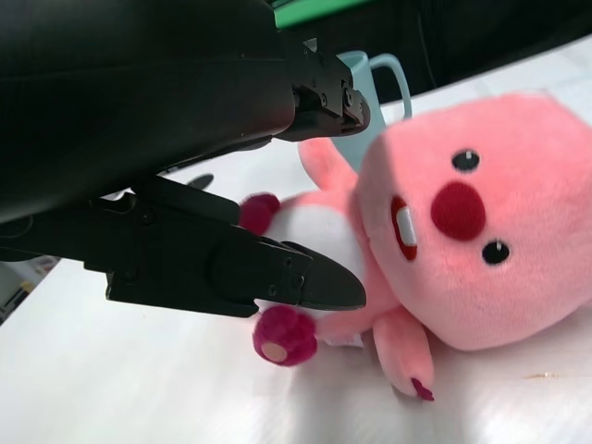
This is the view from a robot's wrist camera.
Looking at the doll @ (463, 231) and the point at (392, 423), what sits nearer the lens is the doll @ (463, 231).
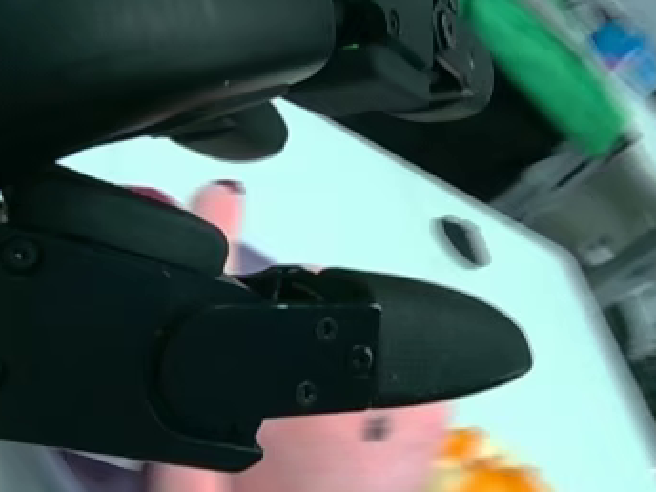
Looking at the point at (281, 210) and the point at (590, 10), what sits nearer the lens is the point at (281, 210).
